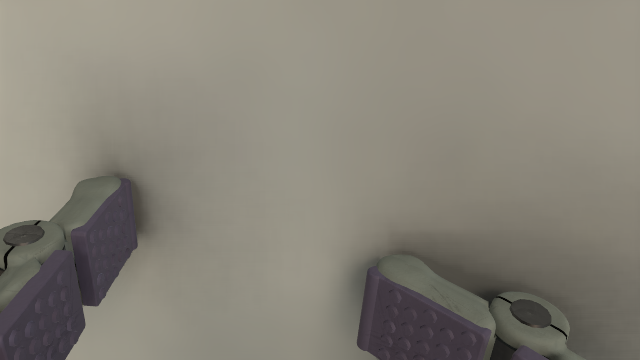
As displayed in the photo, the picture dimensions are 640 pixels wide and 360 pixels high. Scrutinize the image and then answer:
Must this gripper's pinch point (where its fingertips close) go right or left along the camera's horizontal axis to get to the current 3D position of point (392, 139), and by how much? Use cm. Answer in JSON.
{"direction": "right", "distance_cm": 1.9}

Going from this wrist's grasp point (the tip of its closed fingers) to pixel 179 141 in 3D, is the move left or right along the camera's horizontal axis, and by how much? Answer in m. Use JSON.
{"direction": "left", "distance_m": 0.030}

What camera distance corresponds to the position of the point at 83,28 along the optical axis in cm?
11.5

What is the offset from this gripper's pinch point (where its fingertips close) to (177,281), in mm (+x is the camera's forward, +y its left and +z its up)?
(13, 40, -17)

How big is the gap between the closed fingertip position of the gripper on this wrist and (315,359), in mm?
39

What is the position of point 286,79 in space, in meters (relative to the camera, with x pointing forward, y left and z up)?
(0.102, 0.007, 0.021)

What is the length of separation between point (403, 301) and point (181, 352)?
102 millimetres

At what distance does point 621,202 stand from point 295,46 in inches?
2.64

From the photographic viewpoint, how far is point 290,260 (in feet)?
0.423

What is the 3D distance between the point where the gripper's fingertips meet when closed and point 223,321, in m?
0.042

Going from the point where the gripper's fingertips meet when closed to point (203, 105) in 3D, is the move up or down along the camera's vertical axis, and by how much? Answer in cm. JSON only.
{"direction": "up", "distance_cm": 3.2}

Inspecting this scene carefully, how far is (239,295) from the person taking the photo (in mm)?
144

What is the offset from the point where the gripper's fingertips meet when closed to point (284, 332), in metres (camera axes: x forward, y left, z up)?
(0.006, 0.006, -0.030)

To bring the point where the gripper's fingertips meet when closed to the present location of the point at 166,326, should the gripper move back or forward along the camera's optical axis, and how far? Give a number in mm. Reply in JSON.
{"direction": "forward", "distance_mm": 29}

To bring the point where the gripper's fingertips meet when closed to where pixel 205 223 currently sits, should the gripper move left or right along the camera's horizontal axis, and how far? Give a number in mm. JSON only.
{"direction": "left", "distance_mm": 27}

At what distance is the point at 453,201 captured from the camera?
10.2 cm

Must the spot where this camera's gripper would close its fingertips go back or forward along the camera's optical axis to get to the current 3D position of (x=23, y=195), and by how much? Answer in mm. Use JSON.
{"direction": "forward", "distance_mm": 21}

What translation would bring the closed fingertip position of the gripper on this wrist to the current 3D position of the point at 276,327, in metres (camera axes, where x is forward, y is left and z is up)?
(0.006, 0.008, -0.029)

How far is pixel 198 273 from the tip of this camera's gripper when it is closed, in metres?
0.035

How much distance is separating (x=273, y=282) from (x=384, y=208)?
0.143 feet
